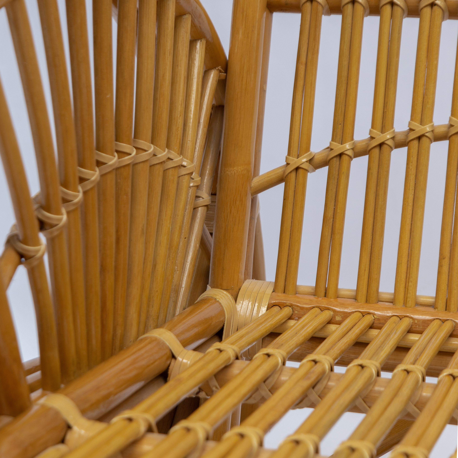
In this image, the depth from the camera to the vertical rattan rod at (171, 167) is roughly 0.70 m.
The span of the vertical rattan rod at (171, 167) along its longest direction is 0.26 m.
